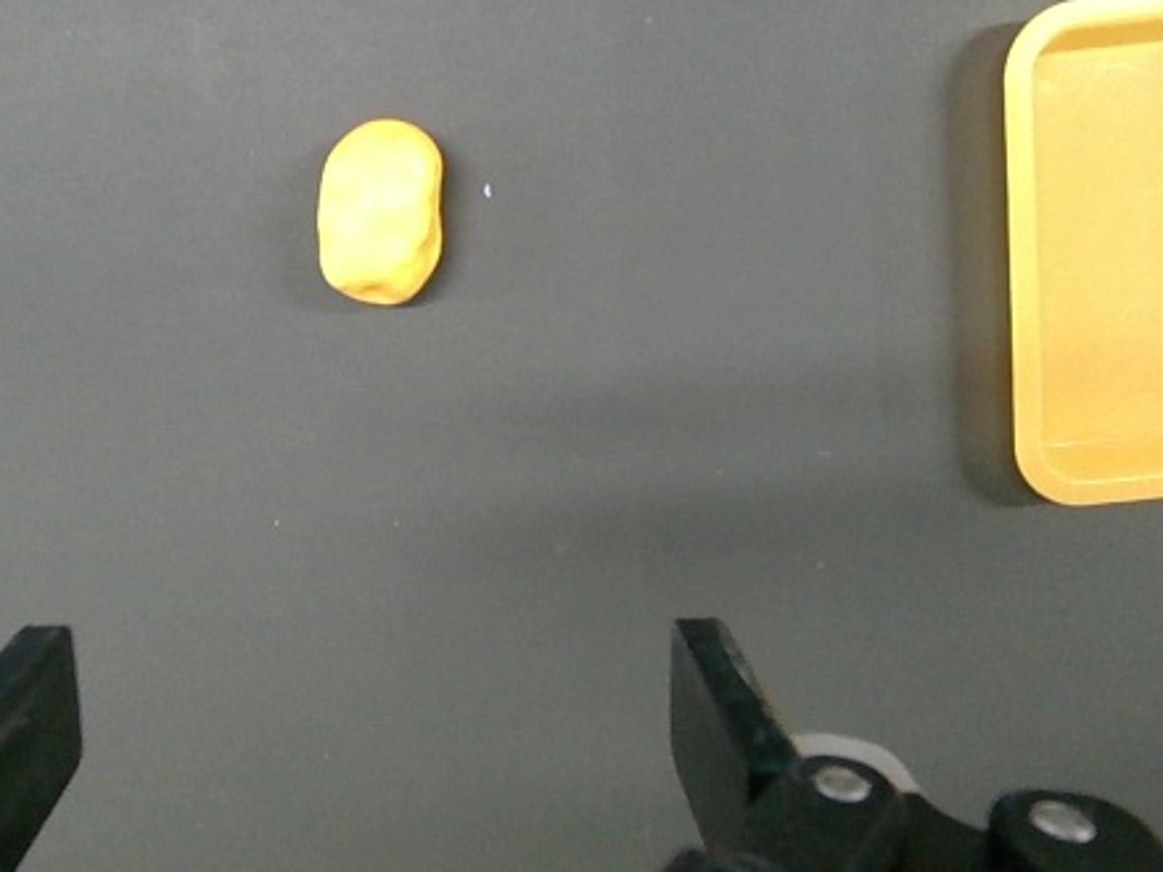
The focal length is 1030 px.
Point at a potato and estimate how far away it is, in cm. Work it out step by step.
Location: (381, 212)
Edges: (380, 120), (380, 305)
Size in the image = 305 - 120 = 185 px
Physical size ≈ 9.4 cm
Depth = focal length * physical size / size in the image = 1030 * 9.4 / 185 = 52.3 cm
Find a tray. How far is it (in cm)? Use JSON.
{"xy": [1148, 239], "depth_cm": 54.2}
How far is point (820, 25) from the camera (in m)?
0.535
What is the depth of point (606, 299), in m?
0.557
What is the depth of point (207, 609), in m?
0.583
